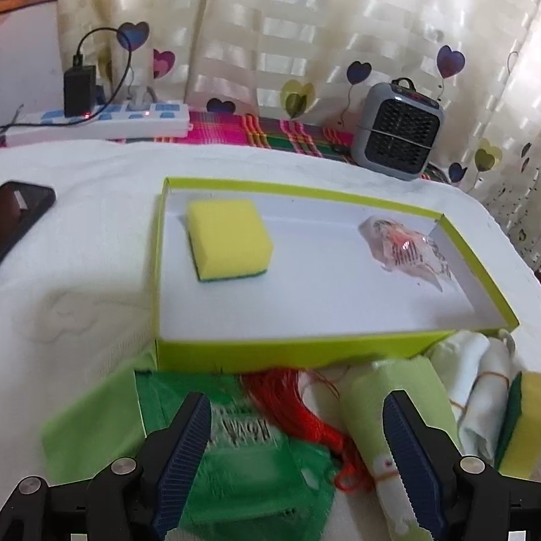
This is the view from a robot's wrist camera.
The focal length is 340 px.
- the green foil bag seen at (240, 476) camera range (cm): 13.0
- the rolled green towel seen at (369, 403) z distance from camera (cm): 15.9
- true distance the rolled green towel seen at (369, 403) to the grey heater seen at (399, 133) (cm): 39.3
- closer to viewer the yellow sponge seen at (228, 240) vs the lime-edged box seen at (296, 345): lime-edged box
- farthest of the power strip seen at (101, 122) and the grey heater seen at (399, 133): grey heater
